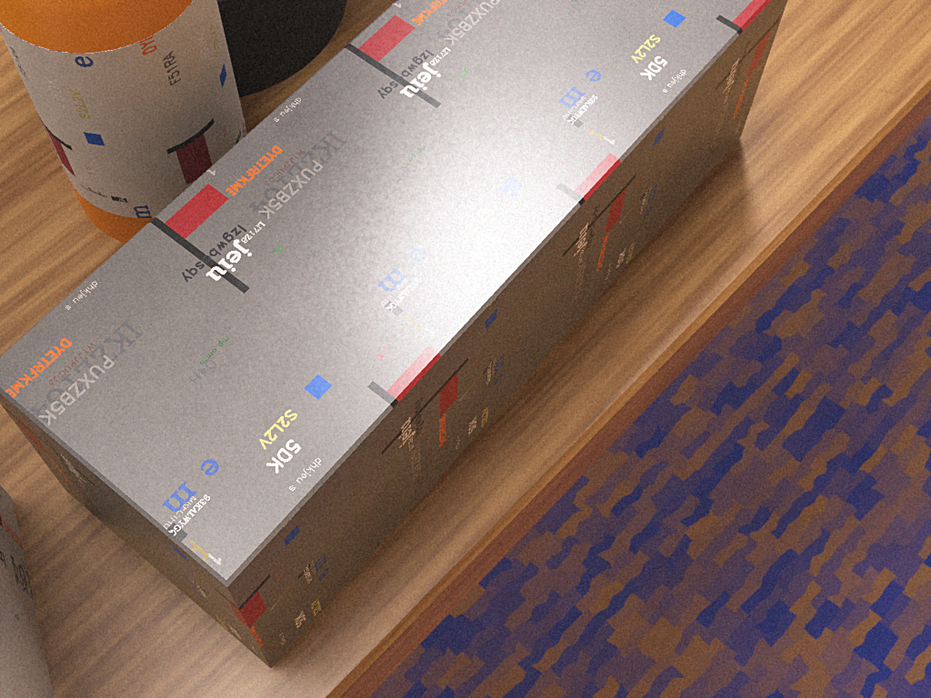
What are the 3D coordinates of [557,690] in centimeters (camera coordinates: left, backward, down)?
(-7.0, -95.0, 26.0)

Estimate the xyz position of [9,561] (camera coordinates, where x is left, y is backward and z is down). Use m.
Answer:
(0.105, -0.286, 0.049)

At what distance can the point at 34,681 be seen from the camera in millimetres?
274

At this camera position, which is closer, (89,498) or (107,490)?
(107,490)

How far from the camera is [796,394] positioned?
1.068m

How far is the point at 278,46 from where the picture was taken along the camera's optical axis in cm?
35.9

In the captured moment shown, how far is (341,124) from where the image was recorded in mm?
281

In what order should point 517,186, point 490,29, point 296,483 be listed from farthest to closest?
point 490,29 → point 517,186 → point 296,483

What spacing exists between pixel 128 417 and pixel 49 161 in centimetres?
13.9

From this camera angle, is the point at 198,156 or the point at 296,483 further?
the point at 198,156

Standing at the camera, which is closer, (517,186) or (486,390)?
(517,186)

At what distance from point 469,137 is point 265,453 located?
0.087 m

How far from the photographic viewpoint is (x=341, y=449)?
24.5 cm

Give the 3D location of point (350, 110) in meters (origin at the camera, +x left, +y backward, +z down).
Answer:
(0.026, -0.283, -0.054)

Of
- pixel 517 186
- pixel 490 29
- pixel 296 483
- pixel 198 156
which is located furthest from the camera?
pixel 198 156

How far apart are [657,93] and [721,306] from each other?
3.06 inches

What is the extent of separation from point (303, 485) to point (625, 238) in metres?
0.123

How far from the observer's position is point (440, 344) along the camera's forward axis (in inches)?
10.08

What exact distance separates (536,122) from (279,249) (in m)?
0.066

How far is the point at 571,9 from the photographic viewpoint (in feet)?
0.978

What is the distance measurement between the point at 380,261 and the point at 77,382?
0.219 feet

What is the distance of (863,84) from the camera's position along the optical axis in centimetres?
37.4

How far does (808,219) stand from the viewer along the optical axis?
1.179 feet
